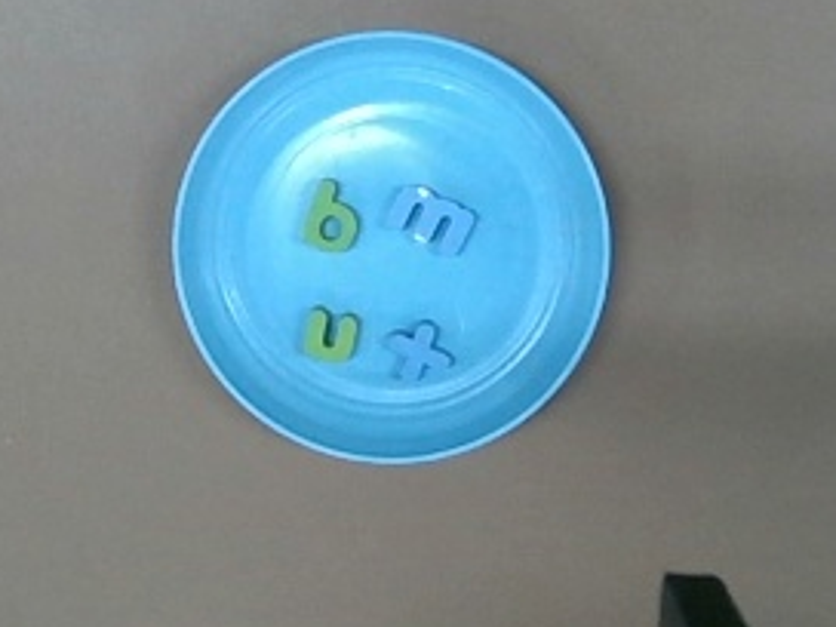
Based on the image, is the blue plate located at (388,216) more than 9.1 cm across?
yep

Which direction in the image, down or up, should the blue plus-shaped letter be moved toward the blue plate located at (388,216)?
up

